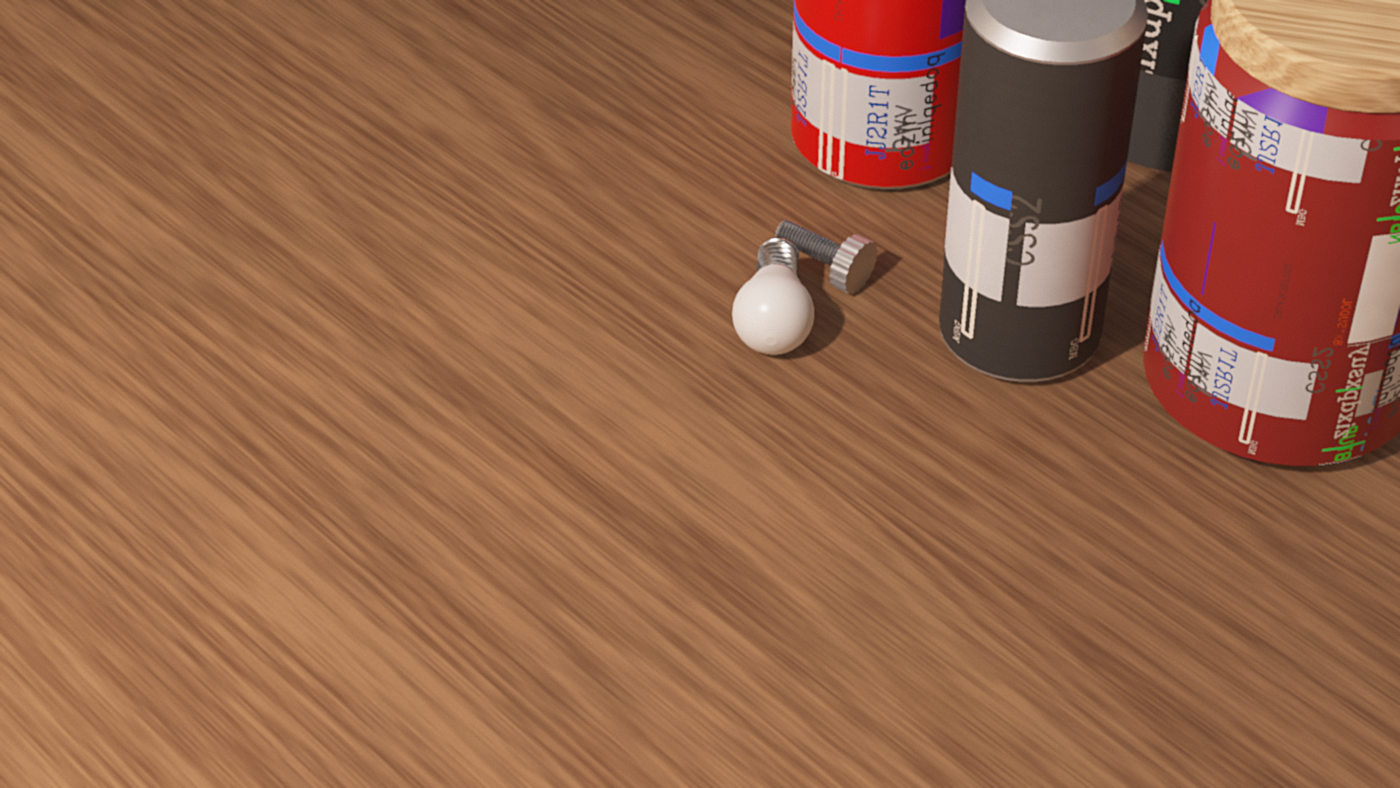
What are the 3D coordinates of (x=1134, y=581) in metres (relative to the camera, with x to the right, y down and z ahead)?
(0.129, 0.056, 0.750)

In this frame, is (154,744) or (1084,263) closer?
(154,744)

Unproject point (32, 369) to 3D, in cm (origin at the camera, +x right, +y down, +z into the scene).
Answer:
(-21.6, -0.8, 81.8)

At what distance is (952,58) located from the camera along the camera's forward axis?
33.29 inches

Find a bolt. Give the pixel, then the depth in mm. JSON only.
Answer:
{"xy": [841, 259], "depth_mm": 832}

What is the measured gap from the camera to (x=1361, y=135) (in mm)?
689

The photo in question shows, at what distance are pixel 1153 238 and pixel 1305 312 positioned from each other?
0.134 meters

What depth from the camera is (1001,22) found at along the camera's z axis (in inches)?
28.59

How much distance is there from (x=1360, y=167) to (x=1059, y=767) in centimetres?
18.5

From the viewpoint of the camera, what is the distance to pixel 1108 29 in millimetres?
724

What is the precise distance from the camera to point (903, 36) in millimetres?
832

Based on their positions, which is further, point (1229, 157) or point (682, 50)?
point (682, 50)

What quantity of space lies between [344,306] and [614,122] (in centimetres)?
13.2

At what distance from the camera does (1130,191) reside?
0.882 meters

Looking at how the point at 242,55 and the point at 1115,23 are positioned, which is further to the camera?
the point at 242,55

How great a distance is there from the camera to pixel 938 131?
86.5cm

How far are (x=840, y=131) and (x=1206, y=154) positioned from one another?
17.2 cm

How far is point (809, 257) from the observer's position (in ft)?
2.811
